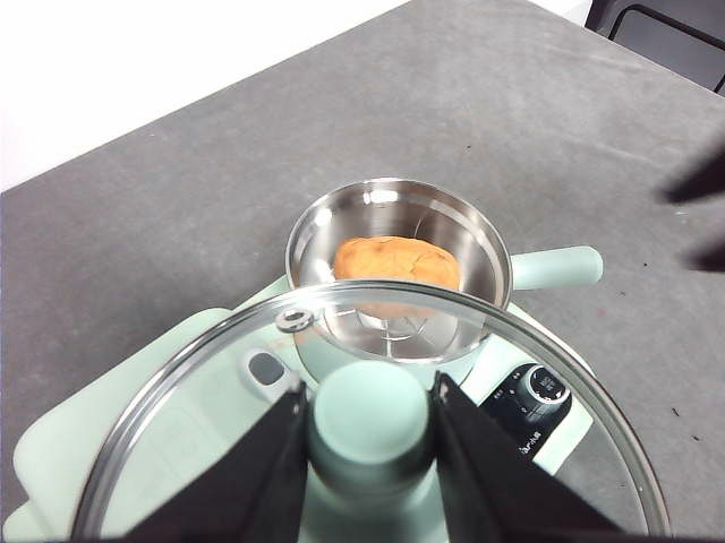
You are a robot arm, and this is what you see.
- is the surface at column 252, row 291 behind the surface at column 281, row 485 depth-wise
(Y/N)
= Y
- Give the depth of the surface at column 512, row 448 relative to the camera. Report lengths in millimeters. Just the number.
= 87
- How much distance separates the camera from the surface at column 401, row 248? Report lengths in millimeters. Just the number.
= 374
